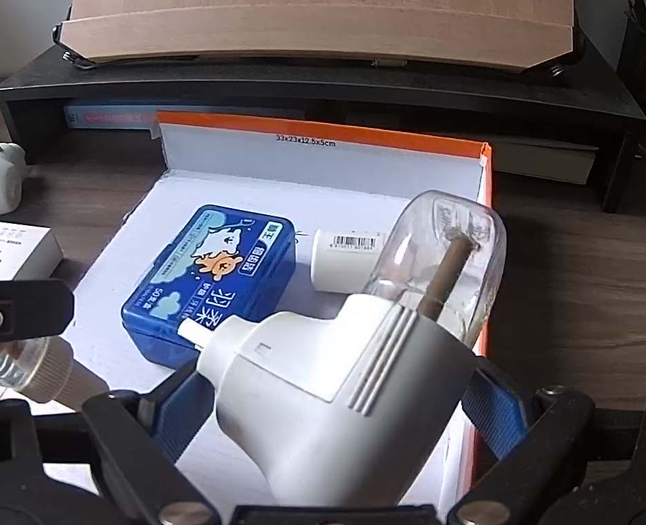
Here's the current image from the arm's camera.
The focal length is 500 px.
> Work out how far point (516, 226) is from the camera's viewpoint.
31.2 cm.
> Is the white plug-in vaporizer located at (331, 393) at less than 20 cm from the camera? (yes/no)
Yes.
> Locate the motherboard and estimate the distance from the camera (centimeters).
Can't see any motherboard.
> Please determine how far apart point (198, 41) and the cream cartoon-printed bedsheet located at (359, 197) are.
Can't see any cream cartoon-printed bedsheet.
